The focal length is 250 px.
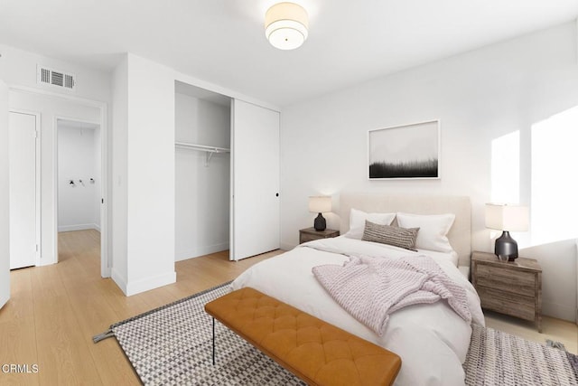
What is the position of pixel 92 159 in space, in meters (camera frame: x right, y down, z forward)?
(-5.11, -0.87, 6.54)

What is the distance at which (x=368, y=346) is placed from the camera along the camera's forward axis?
121 centimetres

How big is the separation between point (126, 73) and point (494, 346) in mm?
4175

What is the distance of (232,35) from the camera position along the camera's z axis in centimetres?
242

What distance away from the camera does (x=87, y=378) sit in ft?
5.11

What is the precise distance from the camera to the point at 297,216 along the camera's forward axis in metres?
4.41

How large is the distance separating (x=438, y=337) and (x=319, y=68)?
2932 millimetres

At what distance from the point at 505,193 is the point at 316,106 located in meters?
2.73

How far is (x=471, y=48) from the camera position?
8.68ft

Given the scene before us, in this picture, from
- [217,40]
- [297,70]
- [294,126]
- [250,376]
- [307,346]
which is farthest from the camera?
[294,126]

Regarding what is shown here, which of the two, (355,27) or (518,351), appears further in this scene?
(355,27)

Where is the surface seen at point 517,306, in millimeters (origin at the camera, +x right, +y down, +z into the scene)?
(1936, 962, 2125)

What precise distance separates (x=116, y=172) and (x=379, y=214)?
3188 millimetres

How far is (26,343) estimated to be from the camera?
1.86 meters

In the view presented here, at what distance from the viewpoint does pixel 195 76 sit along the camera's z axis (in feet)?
10.9

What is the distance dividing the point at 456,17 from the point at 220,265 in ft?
12.8

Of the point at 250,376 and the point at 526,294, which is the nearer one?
the point at 250,376

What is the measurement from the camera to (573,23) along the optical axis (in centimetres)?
221

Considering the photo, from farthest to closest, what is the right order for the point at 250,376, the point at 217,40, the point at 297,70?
the point at 297,70 → the point at 217,40 → the point at 250,376

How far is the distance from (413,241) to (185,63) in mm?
3226

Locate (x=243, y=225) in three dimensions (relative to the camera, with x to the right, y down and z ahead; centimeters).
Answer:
(-73, 52, 403)

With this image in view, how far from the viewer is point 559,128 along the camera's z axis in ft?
7.41

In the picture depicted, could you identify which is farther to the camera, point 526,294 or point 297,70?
point 297,70
